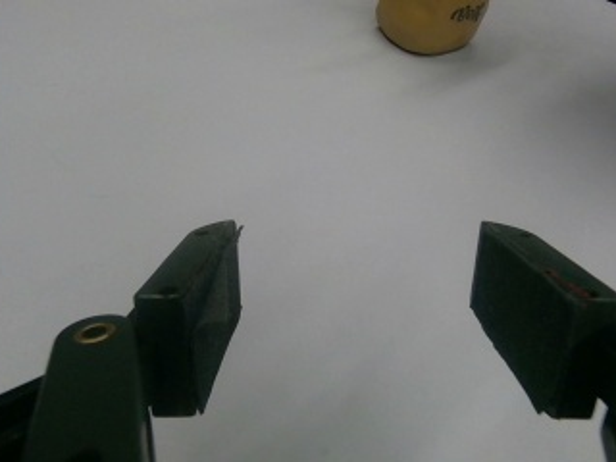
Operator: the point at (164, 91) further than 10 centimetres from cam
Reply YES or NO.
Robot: YES
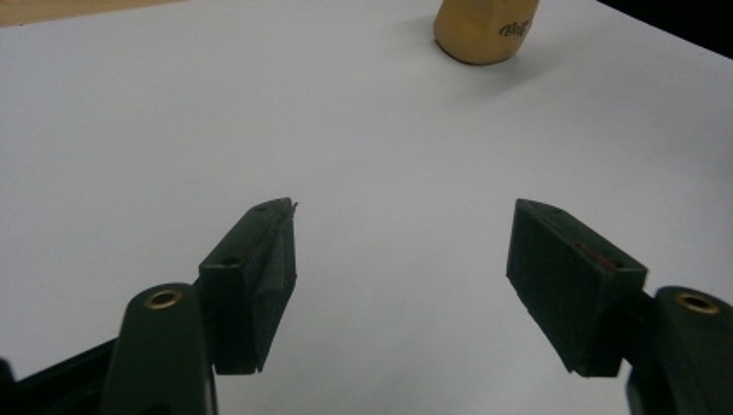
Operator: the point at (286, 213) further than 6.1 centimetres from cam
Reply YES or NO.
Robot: YES
